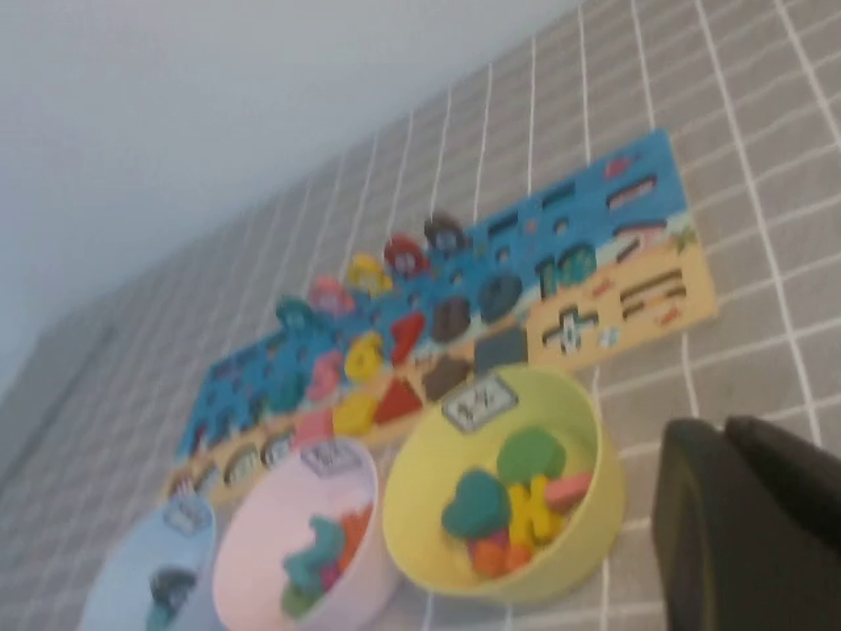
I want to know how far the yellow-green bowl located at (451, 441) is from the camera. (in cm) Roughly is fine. 42cm
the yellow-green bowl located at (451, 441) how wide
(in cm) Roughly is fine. 12cm
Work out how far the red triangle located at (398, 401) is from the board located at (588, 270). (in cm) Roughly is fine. 14cm
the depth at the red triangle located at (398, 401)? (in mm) 503mm
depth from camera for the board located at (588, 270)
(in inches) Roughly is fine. 19in
